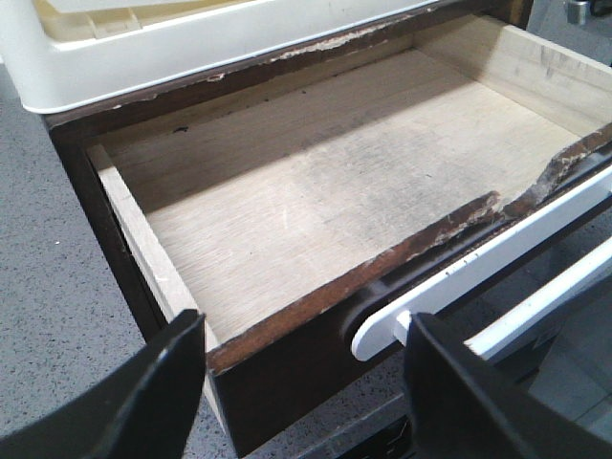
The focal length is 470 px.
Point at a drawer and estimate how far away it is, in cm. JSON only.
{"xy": [283, 203], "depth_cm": 30.7}
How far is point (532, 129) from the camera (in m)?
0.366
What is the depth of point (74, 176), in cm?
23.3
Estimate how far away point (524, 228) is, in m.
0.220
